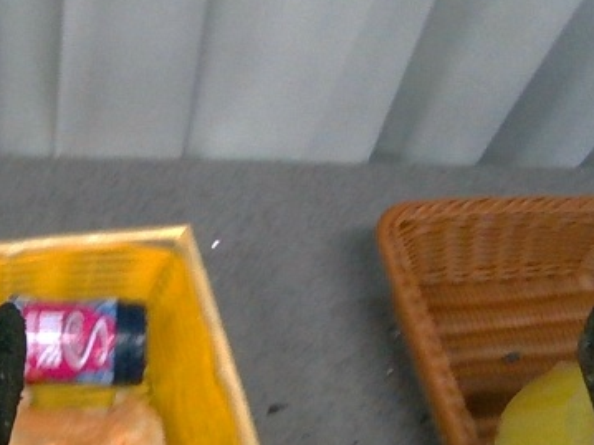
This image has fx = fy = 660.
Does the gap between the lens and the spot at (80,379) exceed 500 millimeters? No.
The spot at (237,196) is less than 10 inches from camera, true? No.
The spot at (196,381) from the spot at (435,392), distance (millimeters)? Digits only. 131
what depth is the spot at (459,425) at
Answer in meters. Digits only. 0.355
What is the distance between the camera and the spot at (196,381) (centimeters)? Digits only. 34.8
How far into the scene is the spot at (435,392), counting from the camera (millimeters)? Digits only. 369
